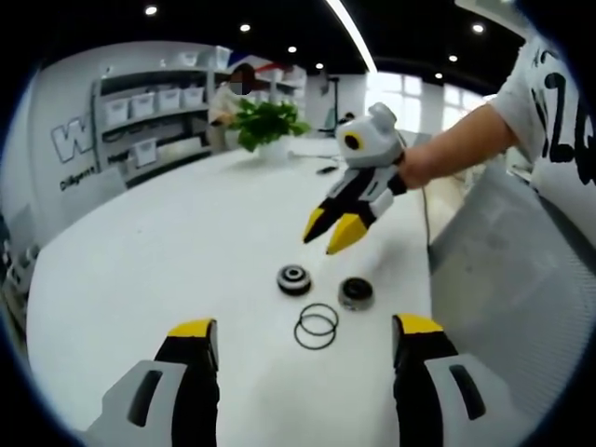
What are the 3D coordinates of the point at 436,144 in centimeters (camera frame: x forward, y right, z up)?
(23.4, 20.6, 13.0)

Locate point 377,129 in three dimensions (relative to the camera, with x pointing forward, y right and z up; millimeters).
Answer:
(203, 90, 118)

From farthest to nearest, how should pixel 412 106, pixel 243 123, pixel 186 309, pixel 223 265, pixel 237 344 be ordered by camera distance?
pixel 412 106 → pixel 243 123 → pixel 223 265 → pixel 186 309 → pixel 237 344

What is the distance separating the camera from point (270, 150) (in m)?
0.805

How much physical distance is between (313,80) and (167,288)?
519.8cm

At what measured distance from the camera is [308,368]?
15.5cm

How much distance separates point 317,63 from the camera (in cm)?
367.6

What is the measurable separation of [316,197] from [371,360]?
40.6 centimetres

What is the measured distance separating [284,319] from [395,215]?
34.4 centimetres

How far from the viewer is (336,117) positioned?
190.3 centimetres

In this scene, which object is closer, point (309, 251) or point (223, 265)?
point (223, 265)

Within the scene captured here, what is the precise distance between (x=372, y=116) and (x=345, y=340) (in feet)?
0.841

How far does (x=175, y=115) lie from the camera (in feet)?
5.390

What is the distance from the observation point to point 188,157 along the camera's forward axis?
2214 mm

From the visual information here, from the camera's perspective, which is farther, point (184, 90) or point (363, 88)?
point (363, 88)

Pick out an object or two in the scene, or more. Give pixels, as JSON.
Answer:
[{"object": "long white light strip", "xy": [355, 32]}]

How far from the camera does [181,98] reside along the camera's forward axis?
1.553m

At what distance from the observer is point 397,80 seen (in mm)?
3370
